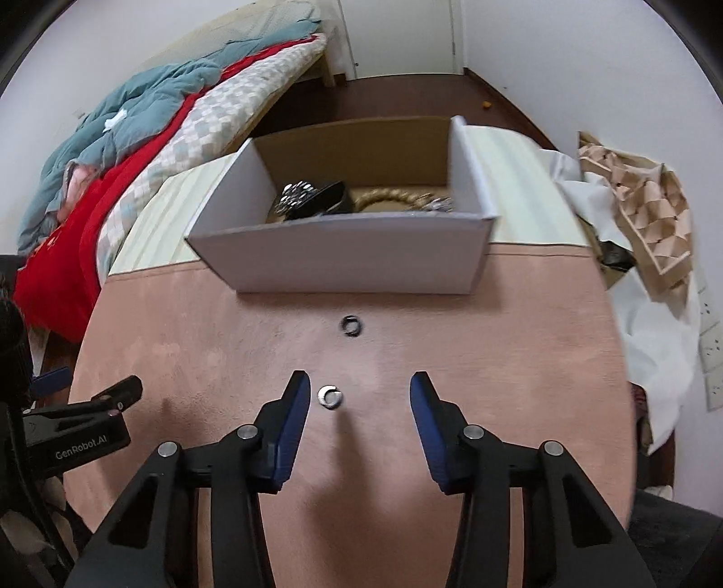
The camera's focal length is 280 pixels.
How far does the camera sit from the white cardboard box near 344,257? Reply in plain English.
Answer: Estimated at 15.5 cm.
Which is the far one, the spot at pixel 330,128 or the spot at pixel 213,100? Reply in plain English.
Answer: Farther: the spot at pixel 213,100
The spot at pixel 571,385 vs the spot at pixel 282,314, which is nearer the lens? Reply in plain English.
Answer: The spot at pixel 571,385 is closer to the camera.
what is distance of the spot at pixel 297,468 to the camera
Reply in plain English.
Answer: Roughly 14.1 cm.
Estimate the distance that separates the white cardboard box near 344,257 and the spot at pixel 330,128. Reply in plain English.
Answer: approx 12.3 cm
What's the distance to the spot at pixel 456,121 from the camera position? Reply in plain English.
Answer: The spot at pixel 456,121 sits about 16.4 cm away.
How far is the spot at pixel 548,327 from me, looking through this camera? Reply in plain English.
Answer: Estimated at 15.6 cm.
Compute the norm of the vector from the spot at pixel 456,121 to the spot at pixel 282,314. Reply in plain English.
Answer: I get 19.3 cm.
